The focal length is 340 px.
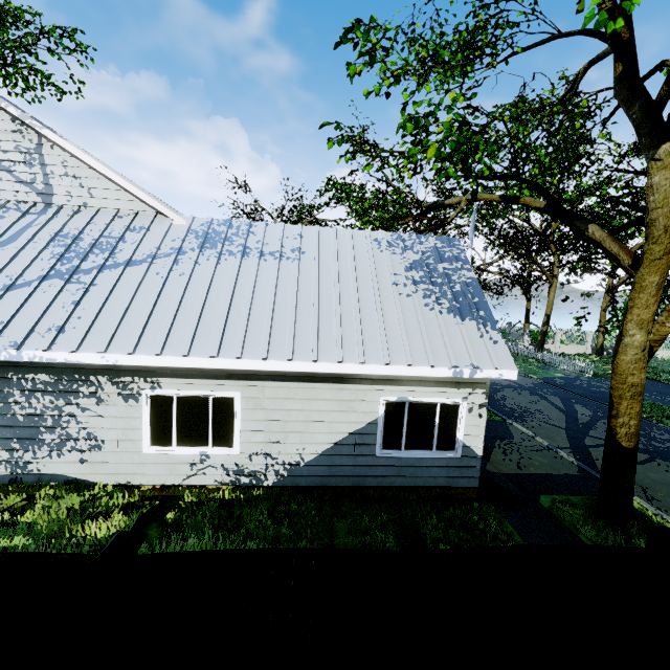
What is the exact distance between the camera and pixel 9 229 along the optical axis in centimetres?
826

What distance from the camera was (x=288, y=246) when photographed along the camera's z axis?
9008 millimetres

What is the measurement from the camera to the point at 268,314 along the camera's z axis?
7.30 metres

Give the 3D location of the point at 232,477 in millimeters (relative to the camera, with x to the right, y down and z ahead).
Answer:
(-2232, 3124, 7324)

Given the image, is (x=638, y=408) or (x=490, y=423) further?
(x=490, y=423)

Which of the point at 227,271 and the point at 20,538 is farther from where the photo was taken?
the point at 227,271

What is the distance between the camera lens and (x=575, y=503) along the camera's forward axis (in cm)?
819

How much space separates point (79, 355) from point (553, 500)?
10.9 metres

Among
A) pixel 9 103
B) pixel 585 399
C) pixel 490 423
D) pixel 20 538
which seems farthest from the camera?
pixel 585 399

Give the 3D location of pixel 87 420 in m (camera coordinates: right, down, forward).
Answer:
(-5.10, 1.76, 6.89)

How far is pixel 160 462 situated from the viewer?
7125mm

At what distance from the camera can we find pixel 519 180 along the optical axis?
26.4 ft

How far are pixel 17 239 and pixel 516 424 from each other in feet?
56.4

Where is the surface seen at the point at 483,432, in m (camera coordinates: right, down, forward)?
(3.41, 2.26, 7.72)

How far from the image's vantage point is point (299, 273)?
328 inches

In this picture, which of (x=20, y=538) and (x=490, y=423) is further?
(x=490, y=423)

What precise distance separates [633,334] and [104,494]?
36.4 ft

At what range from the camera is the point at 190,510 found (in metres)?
6.29

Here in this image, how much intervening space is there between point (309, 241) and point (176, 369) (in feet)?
15.7

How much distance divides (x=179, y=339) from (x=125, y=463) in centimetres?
296

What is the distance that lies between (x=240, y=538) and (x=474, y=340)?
243 inches

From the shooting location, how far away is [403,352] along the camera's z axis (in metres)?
7.09

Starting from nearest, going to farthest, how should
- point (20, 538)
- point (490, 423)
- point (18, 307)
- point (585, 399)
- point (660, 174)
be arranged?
1. point (20, 538)
2. point (660, 174)
3. point (18, 307)
4. point (490, 423)
5. point (585, 399)
